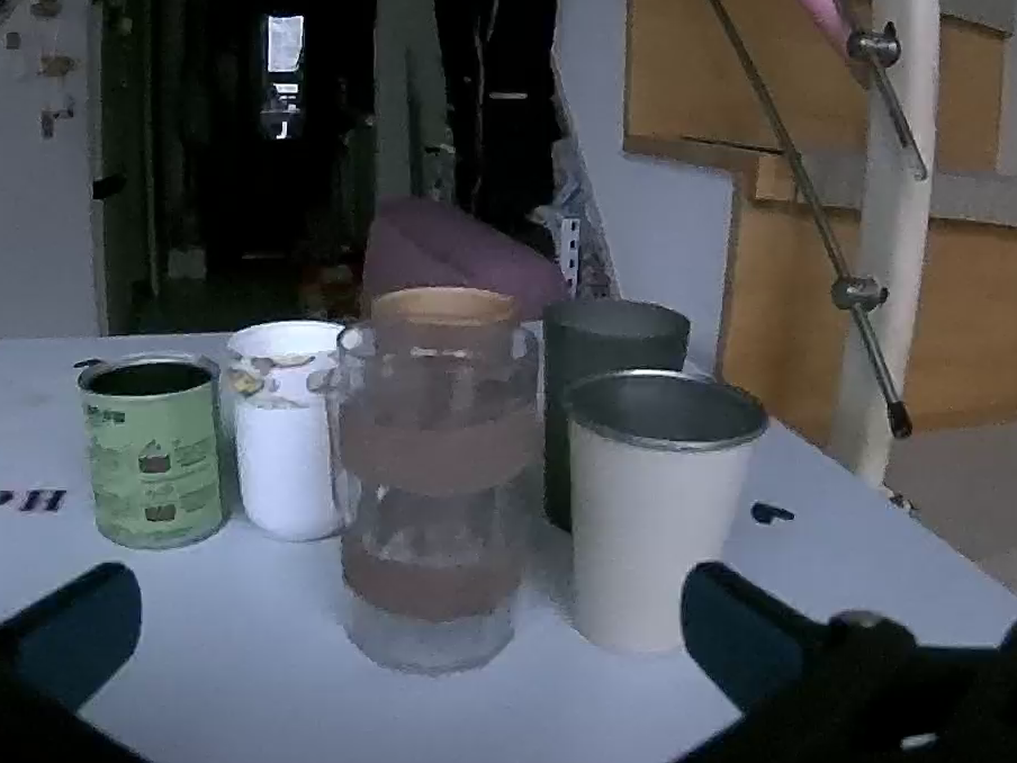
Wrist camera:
The length of the cream steel-rimmed cup seen at (656, 505) is what?
about 0.115 metres

Need the farther of the wooden staircase and the cream steel-rimmed cup seen at (656, 505) from the camera.
the wooden staircase

Does the cream steel-rimmed cup seen at (656, 505) fit in 0.16 metres of space side to side?
yep

Estimate the real-world distance between the green tin seen at (155, 451) and the white cup seen at (290, 429).
about 0.065 metres

